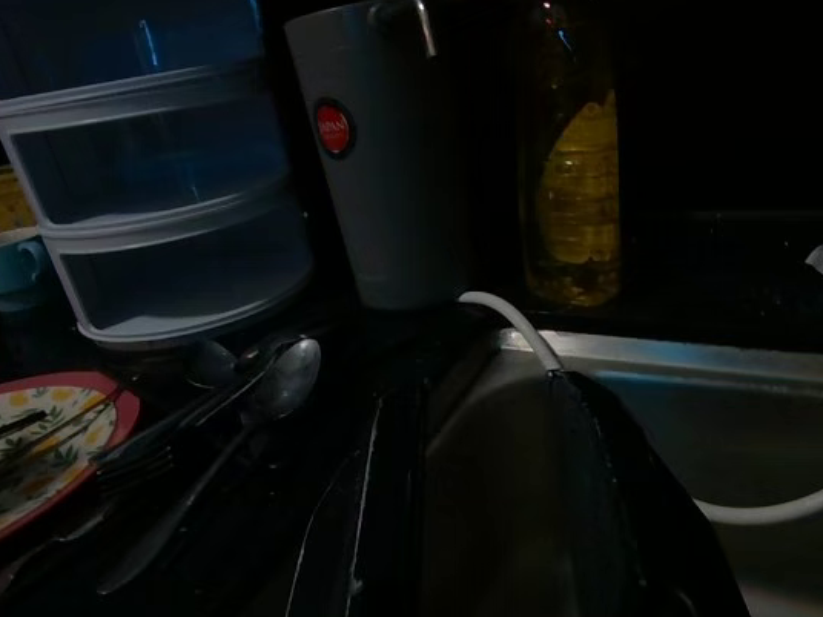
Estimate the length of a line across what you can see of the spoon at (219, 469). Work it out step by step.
Physical span ~ 16.8 cm
Edges: (134, 578), (318, 343)
Span in the image = sqrt((318 - 134)**2 + (578 - 343)**2) = 298 px
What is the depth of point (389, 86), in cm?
42.9
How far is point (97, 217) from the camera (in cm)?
49.8
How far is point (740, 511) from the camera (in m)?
0.387
